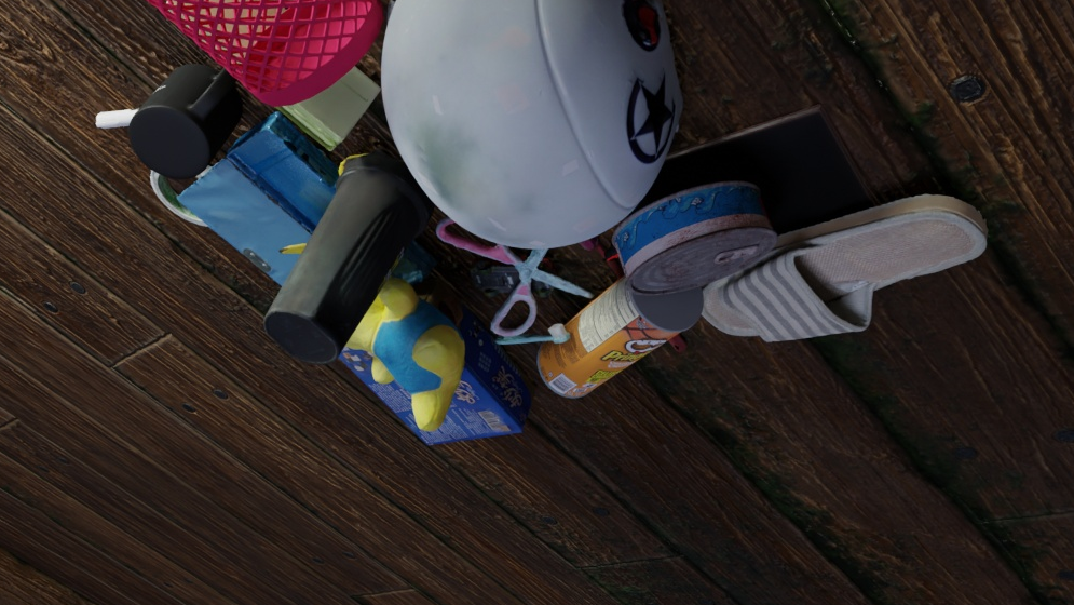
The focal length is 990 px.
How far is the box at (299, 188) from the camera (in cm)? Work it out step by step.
Edge pixels: (251, 129), (421, 281)
Actual size parallel to the image plane ≈ 24.3 cm
Size in pixels = sqrt((421 - 251)^2 + (281 - 129)^2) = 228 px
Depth = focal length * actual size / size in pixels = 990 * 24.3 / 228 = 105.5 cm
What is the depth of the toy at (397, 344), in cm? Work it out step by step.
Edge pixels: (362, 315), (454, 395)
Actual size parallel to the image plane ≈ 12.3 cm
Size in pixels = sqrt((454 - 362)^2 + (395 - 315)^2) = 122 px
Depth = focal length * actual size / size in pixels = 990 * 12.3 / 122 = 99.8 cm
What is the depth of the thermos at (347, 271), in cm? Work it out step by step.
Edge pixels: (401, 162), (299, 361)
Actual size parallel to the image plane ≈ 20.5 cm
Size in pixels = sqrt((401 - 299)^2 + (361 - 162)^2) = 224 px
Depth = focal length * actual size / size in pixels = 990 * 20.5 / 224 = 90.6 cm
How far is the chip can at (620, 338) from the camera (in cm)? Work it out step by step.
Edge pixels: (548, 389), (702, 290)
Actual size parallel to the image plane ≈ 17.9 cm
Size in pixels = sqrt((702 - 548)^2 + (389 - 290)^2) = 183 px
Depth = focal length * actual size / size in pixels = 990 * 17.9 / 183 = 96.8 cm
